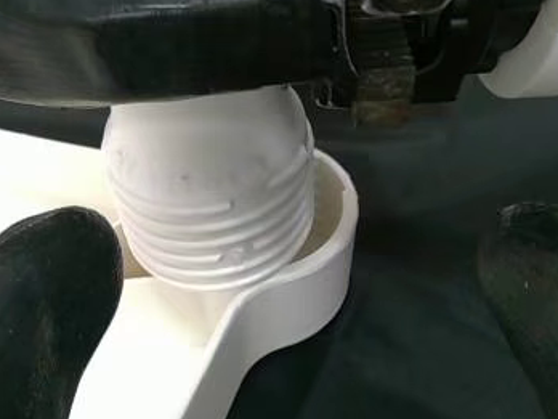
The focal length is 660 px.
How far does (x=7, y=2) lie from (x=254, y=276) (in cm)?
8.2

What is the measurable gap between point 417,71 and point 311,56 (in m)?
0.023

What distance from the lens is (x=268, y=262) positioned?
0.474 feet

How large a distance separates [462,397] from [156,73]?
110mm

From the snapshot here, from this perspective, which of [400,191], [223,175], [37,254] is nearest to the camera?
[37,254]

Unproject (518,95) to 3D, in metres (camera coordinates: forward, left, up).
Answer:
(0.110, -0.040, 0.019)

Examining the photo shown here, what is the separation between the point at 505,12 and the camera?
0.314 feet

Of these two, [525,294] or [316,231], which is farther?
[316,231]

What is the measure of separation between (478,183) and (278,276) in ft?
0.284

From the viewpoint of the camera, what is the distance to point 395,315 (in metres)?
0.172

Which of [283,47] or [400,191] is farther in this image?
[400,191]

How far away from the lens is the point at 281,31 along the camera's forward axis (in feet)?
0.276

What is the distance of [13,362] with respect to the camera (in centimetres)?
6.5

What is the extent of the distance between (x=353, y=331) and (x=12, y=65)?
0.365 feet

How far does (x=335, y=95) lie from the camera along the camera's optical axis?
0.102 metres

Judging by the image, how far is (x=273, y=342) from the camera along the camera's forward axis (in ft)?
0.525

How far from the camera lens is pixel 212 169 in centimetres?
12.5

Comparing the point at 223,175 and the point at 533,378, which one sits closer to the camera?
the point at 533,378

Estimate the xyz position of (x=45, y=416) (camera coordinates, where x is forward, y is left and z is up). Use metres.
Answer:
(0.072, 0.026, -0.023)

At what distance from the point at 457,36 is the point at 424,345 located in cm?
9.0

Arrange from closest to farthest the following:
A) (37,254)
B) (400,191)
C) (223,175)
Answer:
(37,254)
(223,175)
(400,191)

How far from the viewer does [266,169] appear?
0.129m

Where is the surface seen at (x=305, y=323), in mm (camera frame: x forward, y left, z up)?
(162, -6, -28)
